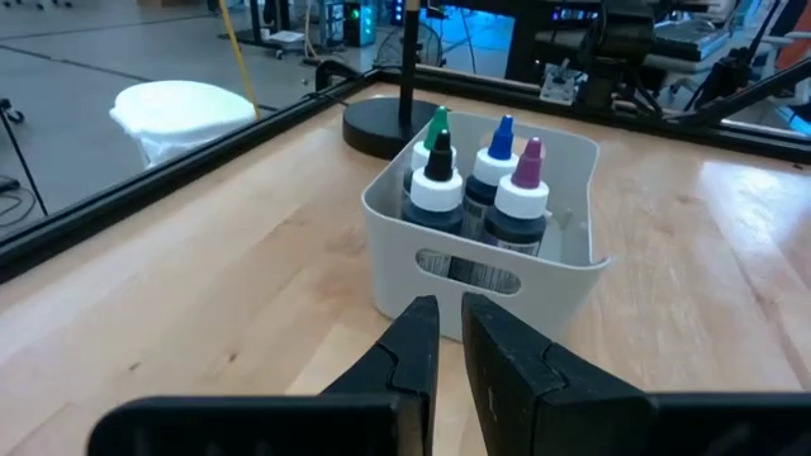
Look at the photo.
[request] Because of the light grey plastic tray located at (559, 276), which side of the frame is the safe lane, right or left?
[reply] left
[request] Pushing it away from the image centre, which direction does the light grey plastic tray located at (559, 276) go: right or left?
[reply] right
